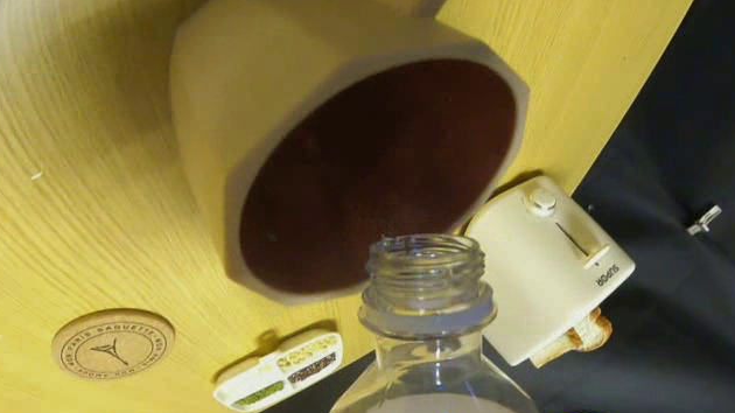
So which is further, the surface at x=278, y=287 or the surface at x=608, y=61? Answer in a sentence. Comparing the surface at x=278, y=287 with the surface at x=608, y=61, the object at greater depth is the surface at x=608, y=61.
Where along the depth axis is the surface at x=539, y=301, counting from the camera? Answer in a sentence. Relative to the camera, the surface at x=539, y=301 sits at a depth of 316 millimetres.
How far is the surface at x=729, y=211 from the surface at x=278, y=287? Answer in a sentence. The distance of the surface at x=729, y=211 from the surface at x=278, y=287 is about 1056 millimetres.
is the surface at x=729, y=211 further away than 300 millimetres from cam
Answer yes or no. yes
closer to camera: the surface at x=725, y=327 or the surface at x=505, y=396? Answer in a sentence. Measured from the camera, the closer of the surface at x=725, y=327 and the surface at x=505, y=396 is the surface at x=505, y=396.
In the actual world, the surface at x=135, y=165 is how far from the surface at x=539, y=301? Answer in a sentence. The surface at x=539, y=301 lies at a distance from the surface at x=135, y=165 of about 335 millimetres.
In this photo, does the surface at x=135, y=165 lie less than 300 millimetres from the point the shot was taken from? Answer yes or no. yes
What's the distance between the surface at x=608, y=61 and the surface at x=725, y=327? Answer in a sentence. The actual distance between the surface at x=608, y=61 and the surface at x=725, y=327 is close to 840 millimetres.
